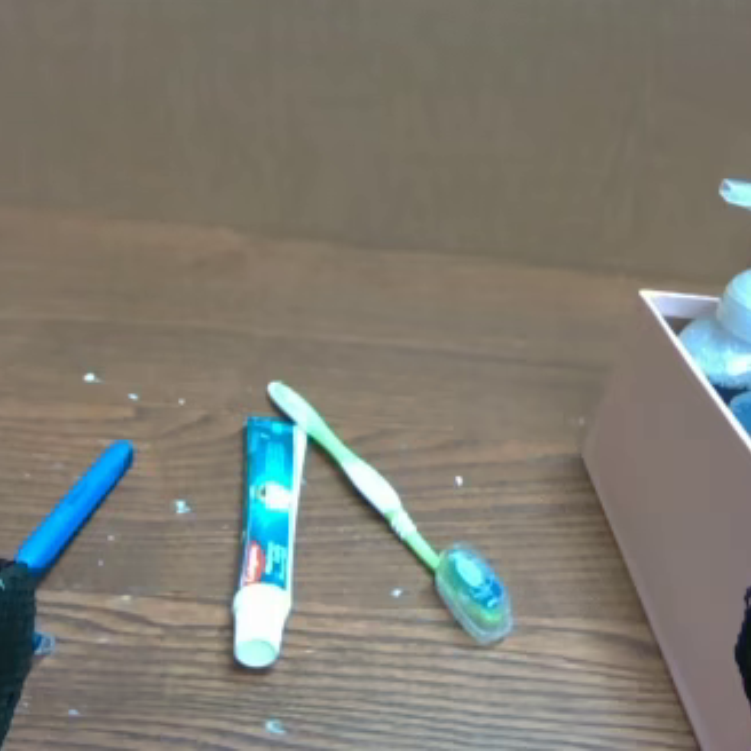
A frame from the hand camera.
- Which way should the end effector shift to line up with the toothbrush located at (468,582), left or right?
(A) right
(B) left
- A
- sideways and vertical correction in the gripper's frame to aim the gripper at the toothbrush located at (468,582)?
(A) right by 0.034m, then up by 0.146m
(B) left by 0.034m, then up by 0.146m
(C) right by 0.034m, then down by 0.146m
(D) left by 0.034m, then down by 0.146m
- C
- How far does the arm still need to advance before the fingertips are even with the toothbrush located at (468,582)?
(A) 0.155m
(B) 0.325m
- A
